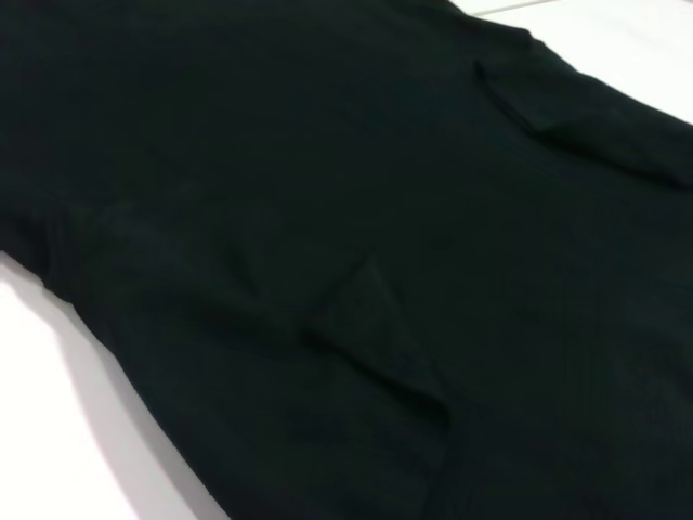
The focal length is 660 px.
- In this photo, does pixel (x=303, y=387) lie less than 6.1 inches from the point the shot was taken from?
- no
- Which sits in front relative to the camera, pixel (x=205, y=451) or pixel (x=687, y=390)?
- Pixel (x=205, y=451) is nearer.
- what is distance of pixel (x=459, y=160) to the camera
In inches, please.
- I'd say 16.7 inches.
